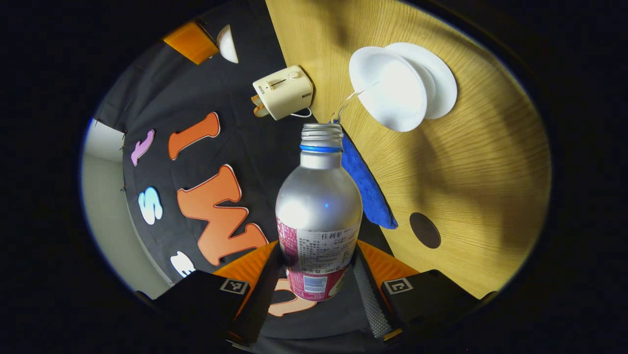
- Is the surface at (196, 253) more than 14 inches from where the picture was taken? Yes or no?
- yes
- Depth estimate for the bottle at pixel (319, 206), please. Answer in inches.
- about 3.4 inches
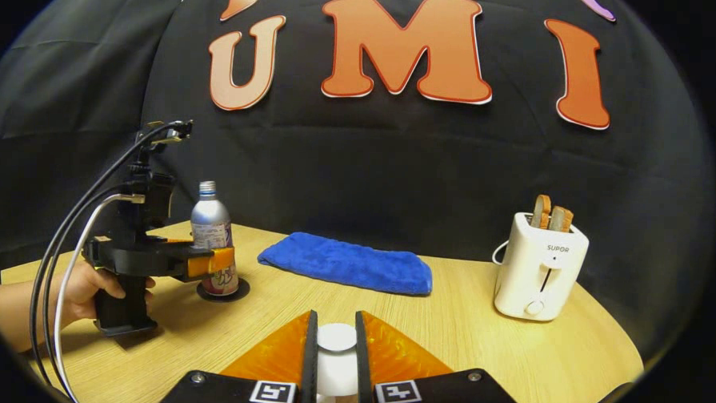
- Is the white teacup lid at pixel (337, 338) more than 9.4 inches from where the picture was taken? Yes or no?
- no
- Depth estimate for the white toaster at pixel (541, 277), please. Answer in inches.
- about 11.0 inches
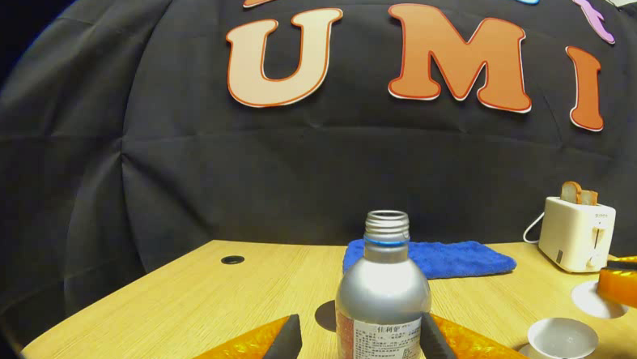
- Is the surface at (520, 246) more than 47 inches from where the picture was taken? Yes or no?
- no
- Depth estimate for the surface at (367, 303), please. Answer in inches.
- about 4.7 inches
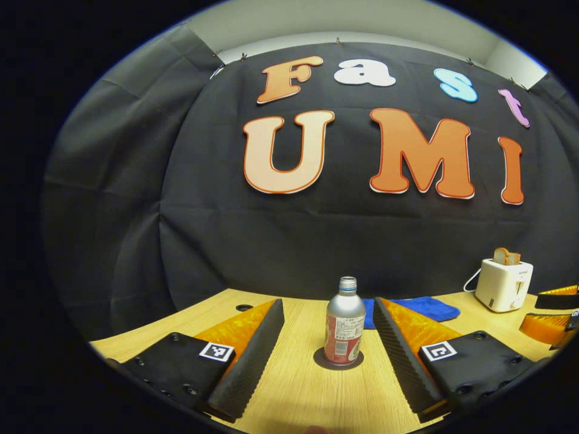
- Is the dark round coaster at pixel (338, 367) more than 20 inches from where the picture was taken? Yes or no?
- no
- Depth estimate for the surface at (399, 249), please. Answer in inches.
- about 18.9 inches
